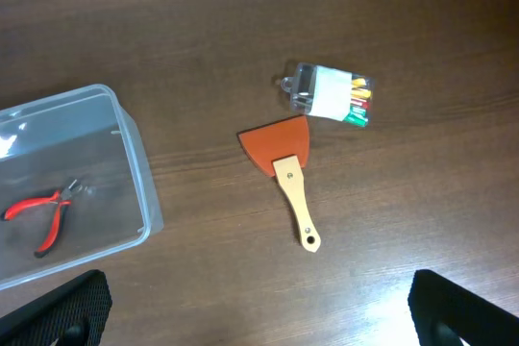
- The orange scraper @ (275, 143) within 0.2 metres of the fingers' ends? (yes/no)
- no
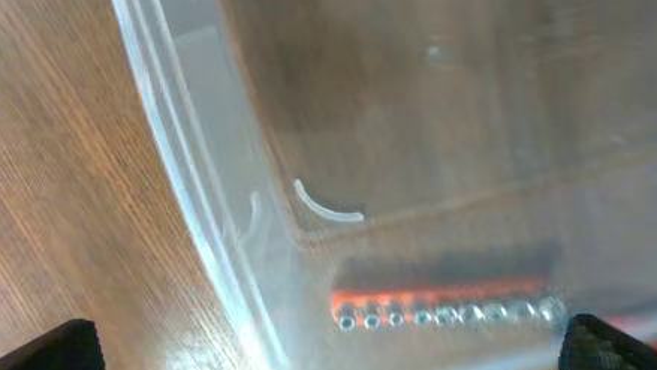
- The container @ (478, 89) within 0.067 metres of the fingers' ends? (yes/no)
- no
